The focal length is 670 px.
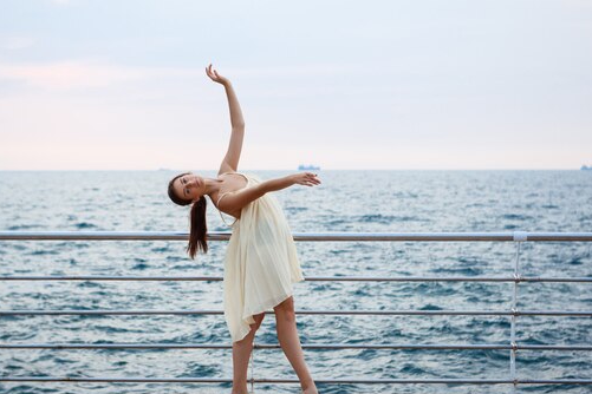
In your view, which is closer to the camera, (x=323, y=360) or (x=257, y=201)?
(x=257, y=201)

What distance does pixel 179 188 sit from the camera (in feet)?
11.9

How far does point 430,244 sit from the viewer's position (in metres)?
30.9

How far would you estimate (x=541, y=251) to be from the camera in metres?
27.1

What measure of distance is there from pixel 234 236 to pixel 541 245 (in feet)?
92.7

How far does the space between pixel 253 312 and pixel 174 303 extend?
41.5ft

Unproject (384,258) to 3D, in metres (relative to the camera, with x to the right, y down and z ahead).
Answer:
(3.17, 2.23, 24.25)

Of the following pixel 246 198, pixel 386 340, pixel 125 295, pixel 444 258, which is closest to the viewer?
pixel 246 198

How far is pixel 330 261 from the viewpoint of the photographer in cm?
2275

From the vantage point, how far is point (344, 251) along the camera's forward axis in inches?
1019

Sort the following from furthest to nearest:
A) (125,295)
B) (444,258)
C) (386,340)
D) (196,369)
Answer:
(444,258) → (125,295) → (386,340) → (196,369)

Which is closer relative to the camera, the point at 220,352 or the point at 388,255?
the point at 220,352

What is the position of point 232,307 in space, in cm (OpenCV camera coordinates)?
(-36, 62, 377)

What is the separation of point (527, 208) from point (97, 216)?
28724 mm

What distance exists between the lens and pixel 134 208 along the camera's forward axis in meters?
48.5

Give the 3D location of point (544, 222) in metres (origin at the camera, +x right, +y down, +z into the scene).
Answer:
(13.73, 1.41, 37.84)

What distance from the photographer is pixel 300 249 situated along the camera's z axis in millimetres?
27372

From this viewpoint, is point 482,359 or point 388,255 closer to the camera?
point 482,359

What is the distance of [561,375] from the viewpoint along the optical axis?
11.6 meters

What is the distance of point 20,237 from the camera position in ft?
13.2

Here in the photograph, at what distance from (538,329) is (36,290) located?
12.4 meters

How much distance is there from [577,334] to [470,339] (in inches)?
94.5

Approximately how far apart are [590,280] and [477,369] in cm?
837
